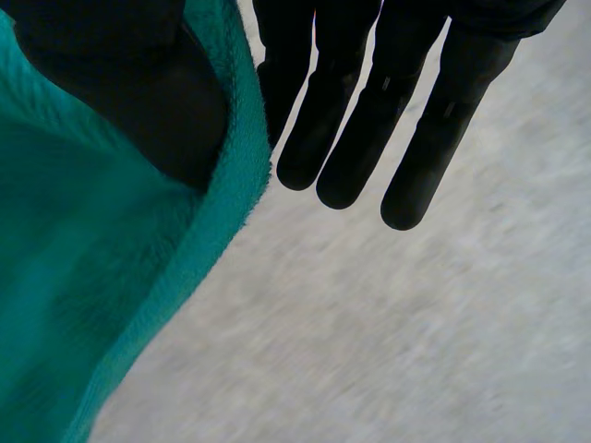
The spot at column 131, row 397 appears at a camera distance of 519 millimeters.
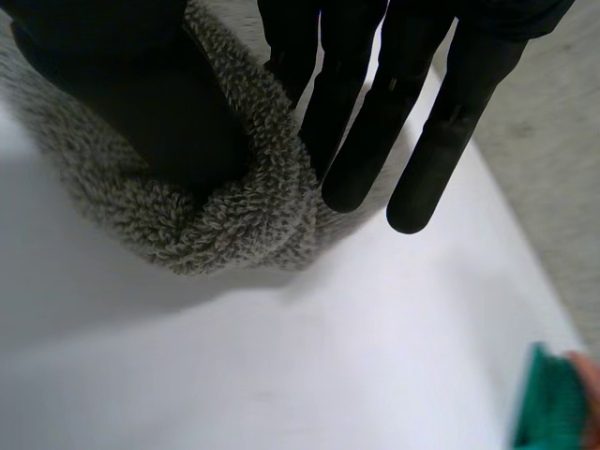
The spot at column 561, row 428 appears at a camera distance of 249 millimeters.
